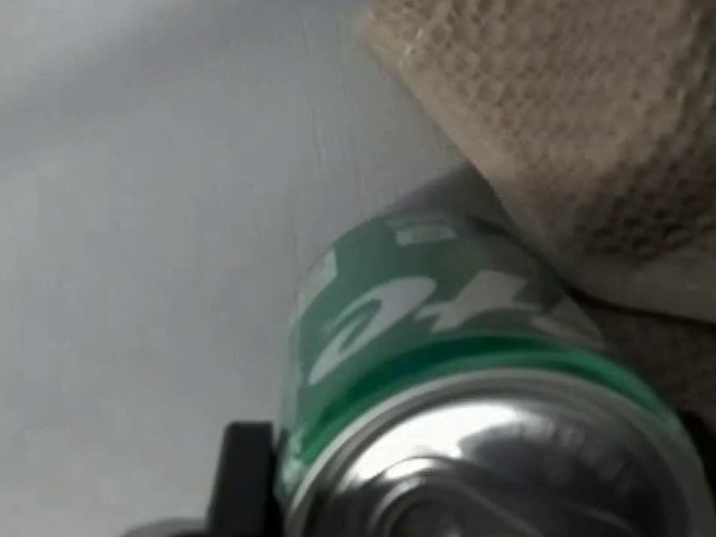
If I'm looking through this camera, how far away is the green can at (429, 316) in mm?
154
So which is further, pixel (599, 378) or pixel (125, 75)?
pixel (125, 75)
is pixel (566, 69) further away than 100 mm from cam
Yes or no?
yes
